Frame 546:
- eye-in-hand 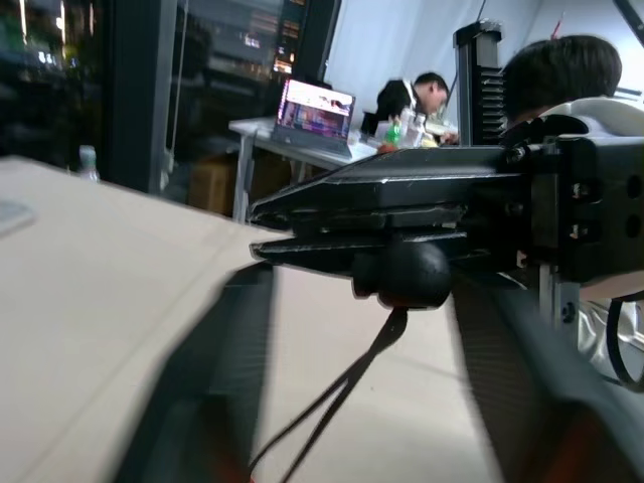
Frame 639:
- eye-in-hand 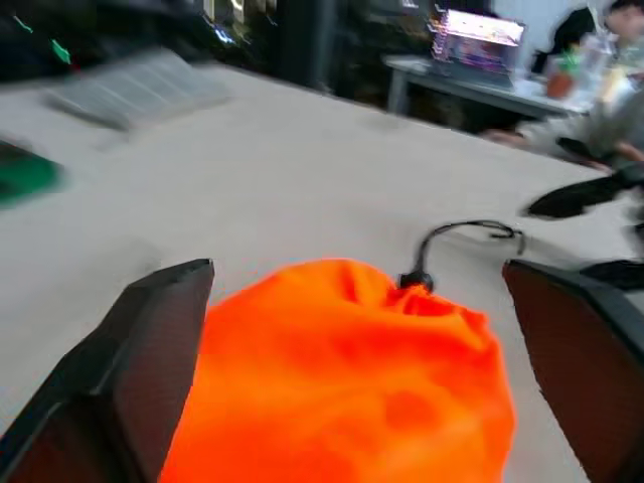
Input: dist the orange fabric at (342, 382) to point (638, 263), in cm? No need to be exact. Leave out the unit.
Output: 26
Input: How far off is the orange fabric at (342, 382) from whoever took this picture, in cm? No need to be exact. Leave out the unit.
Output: 16
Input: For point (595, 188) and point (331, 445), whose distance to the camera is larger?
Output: point (595, 188)
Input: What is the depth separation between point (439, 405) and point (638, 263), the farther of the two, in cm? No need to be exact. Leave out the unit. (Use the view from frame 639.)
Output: 14
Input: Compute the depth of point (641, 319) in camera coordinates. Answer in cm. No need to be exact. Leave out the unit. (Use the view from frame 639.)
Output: 7
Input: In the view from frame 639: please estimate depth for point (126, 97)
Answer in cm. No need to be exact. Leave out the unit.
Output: 46
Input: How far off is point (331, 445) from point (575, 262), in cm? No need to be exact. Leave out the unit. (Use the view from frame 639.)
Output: 28
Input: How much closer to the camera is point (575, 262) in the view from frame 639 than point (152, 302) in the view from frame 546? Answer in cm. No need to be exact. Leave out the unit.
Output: 8
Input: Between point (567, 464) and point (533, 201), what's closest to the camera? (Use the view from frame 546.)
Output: point (567, 464)
